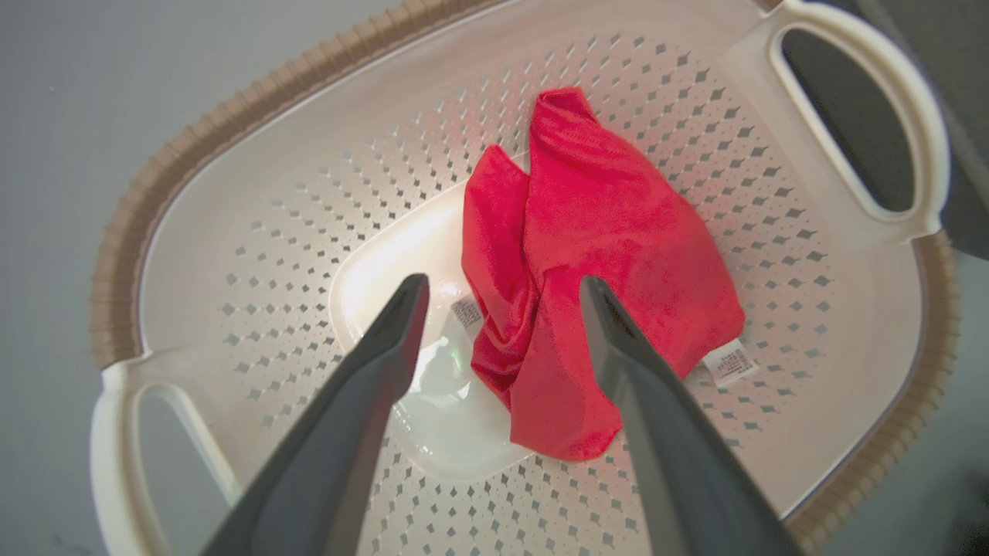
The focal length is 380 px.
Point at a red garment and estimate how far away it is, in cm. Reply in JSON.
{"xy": [617, 246], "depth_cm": 22.1}
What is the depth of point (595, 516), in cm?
20.0
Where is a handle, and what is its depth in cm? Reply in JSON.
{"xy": [858, 116], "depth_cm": 15.8}
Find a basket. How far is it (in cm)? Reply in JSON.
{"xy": [231, 254], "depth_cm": 14.6}
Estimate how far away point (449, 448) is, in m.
0.259
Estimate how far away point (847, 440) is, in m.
0.153
